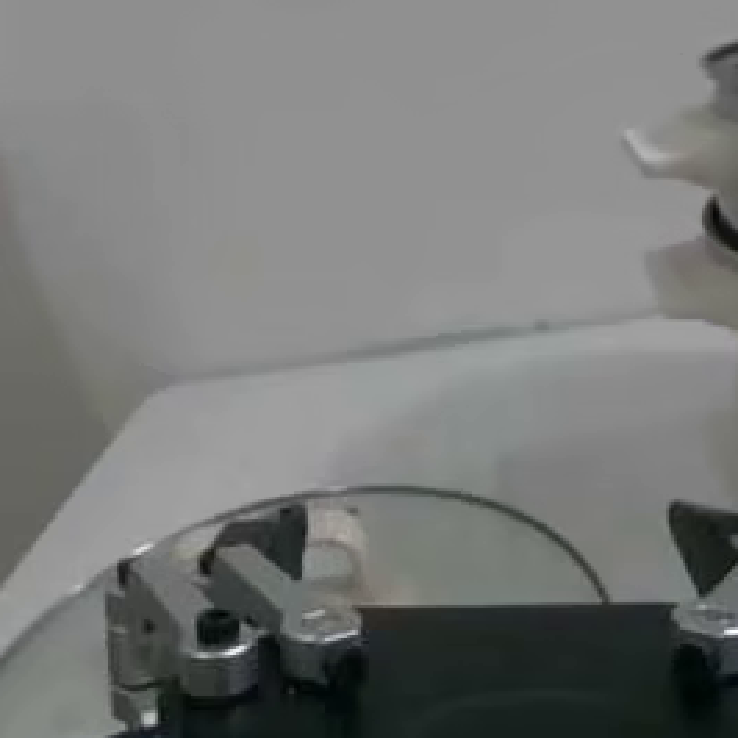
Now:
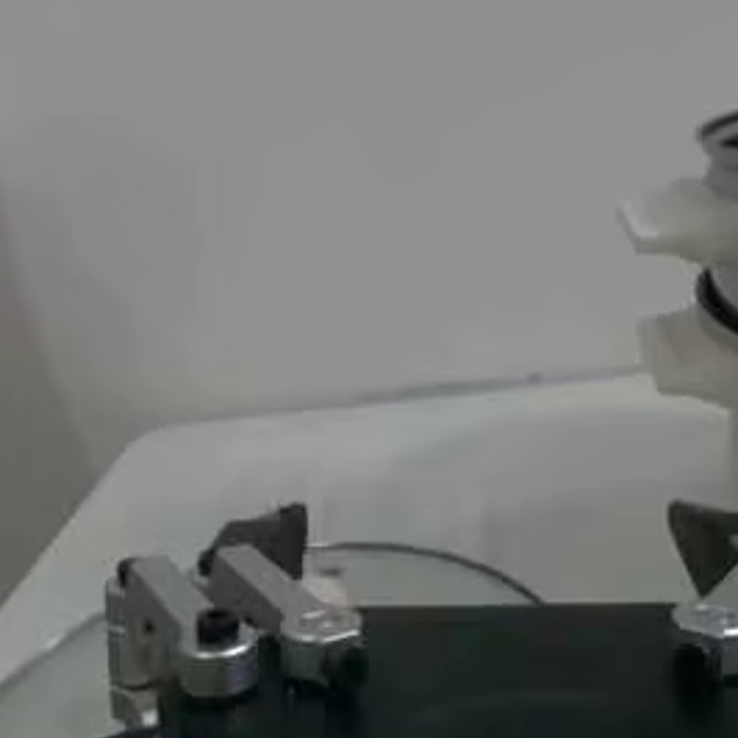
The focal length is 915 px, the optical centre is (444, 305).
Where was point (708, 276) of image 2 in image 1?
[715, 204]
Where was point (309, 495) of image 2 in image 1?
[321, 450]
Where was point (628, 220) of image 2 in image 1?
[633, 147]
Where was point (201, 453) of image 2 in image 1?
[212, 409]
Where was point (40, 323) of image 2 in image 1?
[47, 285]
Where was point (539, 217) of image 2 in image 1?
[542, 164]
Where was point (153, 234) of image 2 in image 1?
[157, 192]
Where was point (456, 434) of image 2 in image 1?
[465, 381]
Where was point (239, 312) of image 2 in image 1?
[246, 268]
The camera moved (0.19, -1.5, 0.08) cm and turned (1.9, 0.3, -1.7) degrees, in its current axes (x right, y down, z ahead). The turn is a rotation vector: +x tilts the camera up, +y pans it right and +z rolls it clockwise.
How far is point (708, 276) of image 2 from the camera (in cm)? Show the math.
Match in image 1: (715, 204)
Lens distortion: small
Corrected for the turn = (715, 204) rotated by (-1.9, -0.3, 1.7) degrees = (711, 243)
Shift in y = 243 - 276 = -33 px
Pixels from centre = 243 - 305 = -62 px
Depth = (focal length * move down - pixels from centre * move ahead) / shift = (915 * (-1.5) - (-62) * 0.08) / (-33) = (-1372.5 - (-4.96)) / (-33) = -1367.54 / (-33) = 41.4 cm
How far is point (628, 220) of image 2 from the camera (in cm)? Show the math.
Match in image 1: (633, 147)
Lens distortion: small
Corrected for the turn = (633, 147) rotated by (-1.9, -0.3, 1.7) degrees = (631, 184)
Shift in y = 184 - 220 = -36 px
Pixels from centre = 184 - 305 = -121 px
Depth = (focal length * move down - pixels from centre * move ahead) / shift = (915 * (-1.5) - (-121) * 0.08) / (-36) = (-1372.5 - (-9.68)) / (-36) = -1362.82 / (-36) = 37.9 cm
